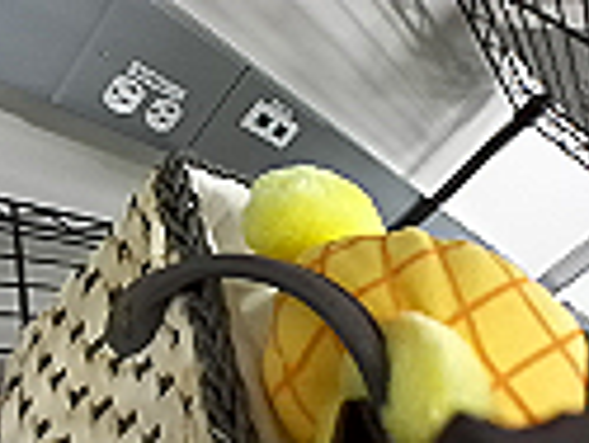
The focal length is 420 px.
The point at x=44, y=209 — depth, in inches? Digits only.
17.9
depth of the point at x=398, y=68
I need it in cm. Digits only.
58.0
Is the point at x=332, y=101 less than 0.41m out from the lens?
no
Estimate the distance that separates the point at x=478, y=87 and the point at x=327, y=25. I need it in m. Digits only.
0.329
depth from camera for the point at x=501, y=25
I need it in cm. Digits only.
52.8
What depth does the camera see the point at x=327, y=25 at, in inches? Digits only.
19.1
